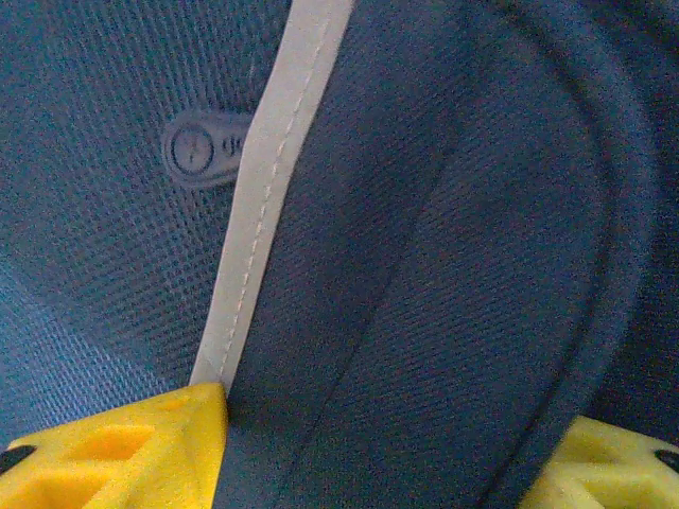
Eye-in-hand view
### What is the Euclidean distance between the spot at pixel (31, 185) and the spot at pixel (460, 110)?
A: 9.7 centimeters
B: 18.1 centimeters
A

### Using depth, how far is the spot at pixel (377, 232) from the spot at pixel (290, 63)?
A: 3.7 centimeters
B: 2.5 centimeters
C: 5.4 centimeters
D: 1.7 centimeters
A

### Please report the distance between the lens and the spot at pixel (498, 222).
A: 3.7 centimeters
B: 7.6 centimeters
B

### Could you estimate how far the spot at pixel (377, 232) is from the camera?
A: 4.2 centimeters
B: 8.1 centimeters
B

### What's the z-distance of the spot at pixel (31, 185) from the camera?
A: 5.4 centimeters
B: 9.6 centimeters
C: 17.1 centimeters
B

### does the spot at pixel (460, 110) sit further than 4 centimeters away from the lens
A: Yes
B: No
A

